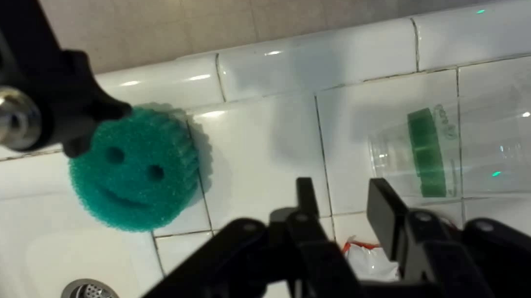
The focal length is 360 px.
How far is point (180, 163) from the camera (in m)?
0.276
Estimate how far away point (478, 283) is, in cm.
8.7
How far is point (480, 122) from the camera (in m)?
0.287
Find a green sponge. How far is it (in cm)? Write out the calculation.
Pixel: (133, 176)
Opposite edges: (97, 218), (179, 122)
Size in the image = sqrt((179 - 97)^2 + (218 - 122)^2) = 126 px
Real size ≈ 10.1 cm
Distance from the camera = focal length * real size / size in the image = 360 * 10.1 / 126 = 28.9 cm
